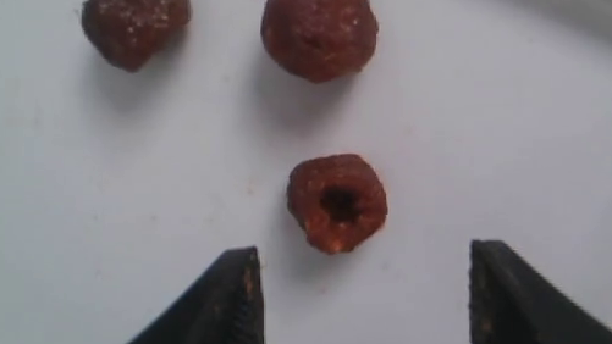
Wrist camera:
the tray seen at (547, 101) distance from fingertips (cm)	7.9
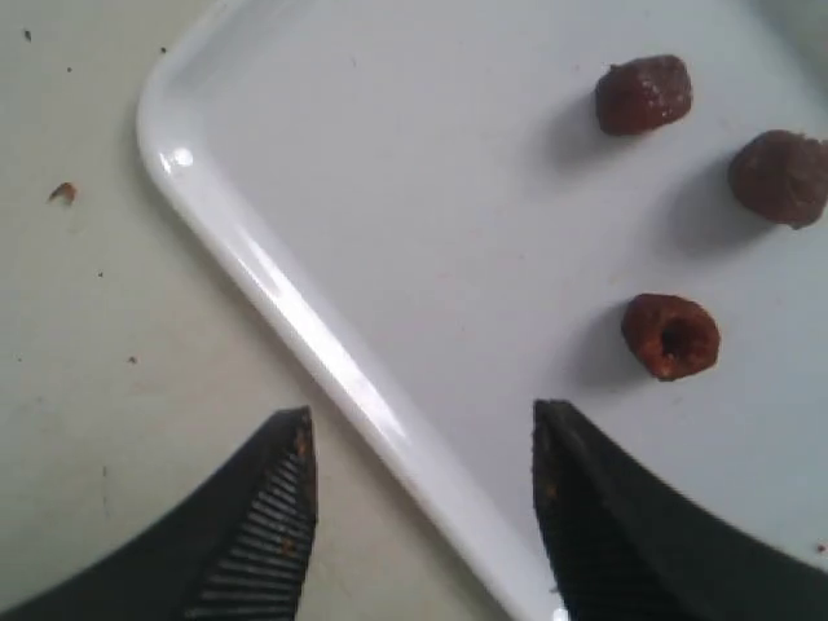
the tray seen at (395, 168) distance from fingertips (cm)	11.3
